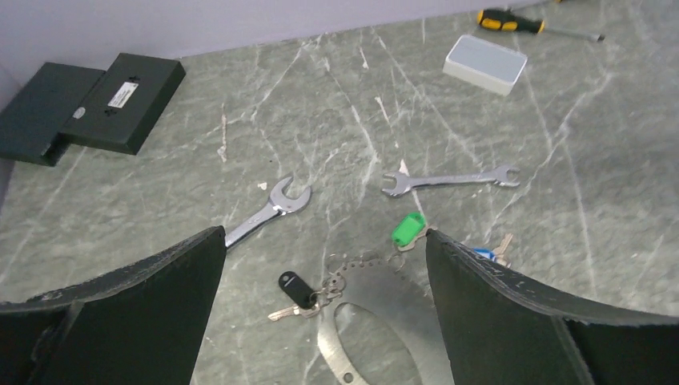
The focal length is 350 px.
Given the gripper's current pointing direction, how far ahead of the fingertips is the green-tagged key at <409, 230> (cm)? That'd be 13.8 cm.
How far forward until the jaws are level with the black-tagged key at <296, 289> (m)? Still 0.072 m.
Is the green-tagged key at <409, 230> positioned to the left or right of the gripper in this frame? It's right for the green-tagged key at <409, 230>.
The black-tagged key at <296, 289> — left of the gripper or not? Yes.
